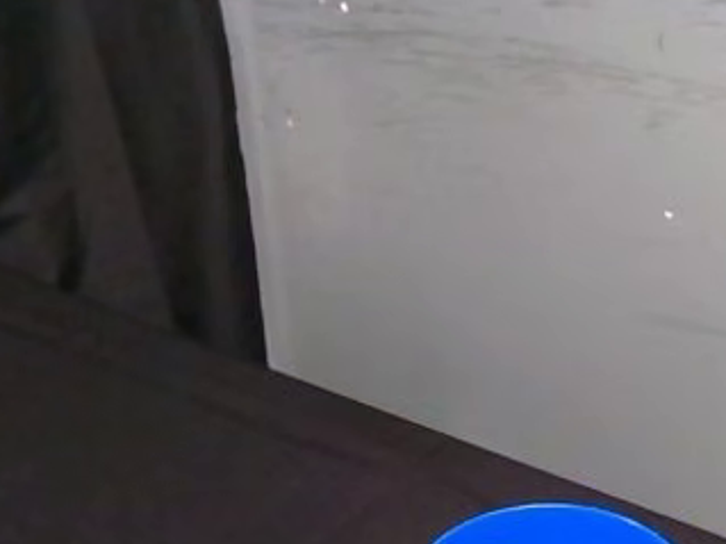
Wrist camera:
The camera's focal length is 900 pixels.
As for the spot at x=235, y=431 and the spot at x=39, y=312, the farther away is the spot at x=39, y=312.
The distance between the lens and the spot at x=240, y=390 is 21.6 inches.
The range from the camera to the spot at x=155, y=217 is 36.7 inches.
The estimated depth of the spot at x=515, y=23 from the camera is 27.7 inches.
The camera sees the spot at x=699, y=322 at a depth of 26.4 inches.
